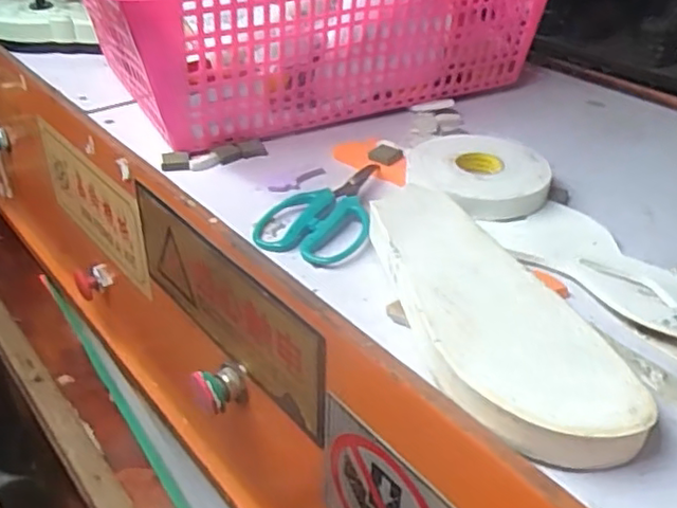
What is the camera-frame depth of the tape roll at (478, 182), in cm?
59.5
